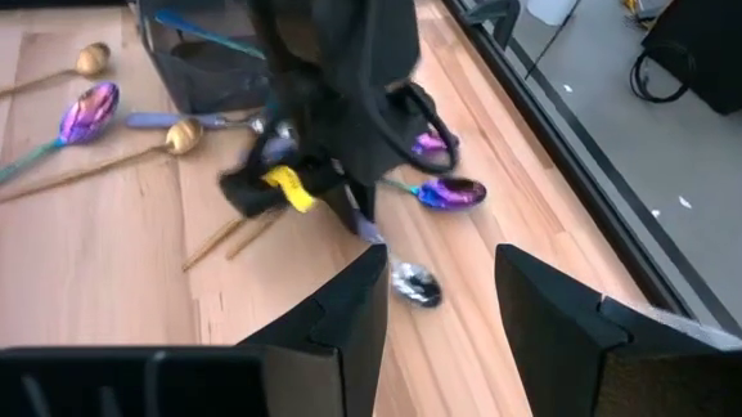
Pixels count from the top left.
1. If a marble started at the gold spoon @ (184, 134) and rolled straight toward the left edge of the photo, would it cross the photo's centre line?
no
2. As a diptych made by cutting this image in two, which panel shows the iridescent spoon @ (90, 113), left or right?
left
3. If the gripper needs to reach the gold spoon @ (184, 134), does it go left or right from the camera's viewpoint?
left
